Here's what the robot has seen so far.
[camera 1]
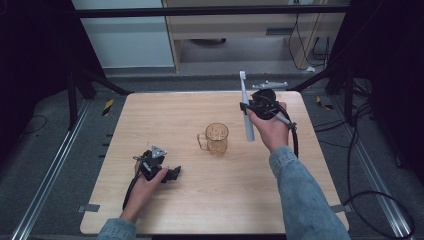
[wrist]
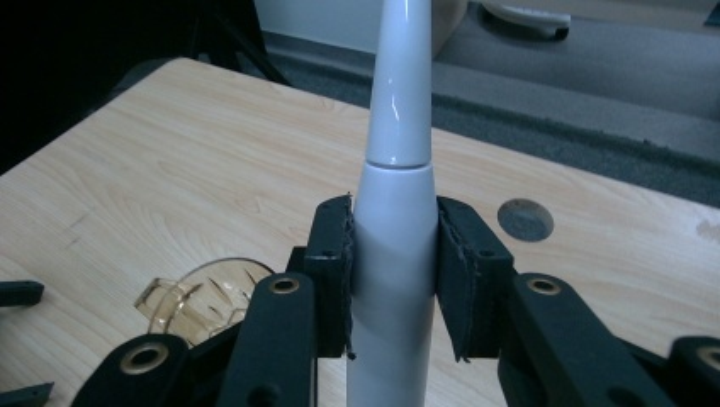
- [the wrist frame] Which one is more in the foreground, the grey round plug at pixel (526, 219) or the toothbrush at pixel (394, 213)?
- the toothbrush
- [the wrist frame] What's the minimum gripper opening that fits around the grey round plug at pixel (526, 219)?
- about 4.9 centimetres
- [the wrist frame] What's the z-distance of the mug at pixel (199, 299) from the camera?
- about 22.3 centimetres
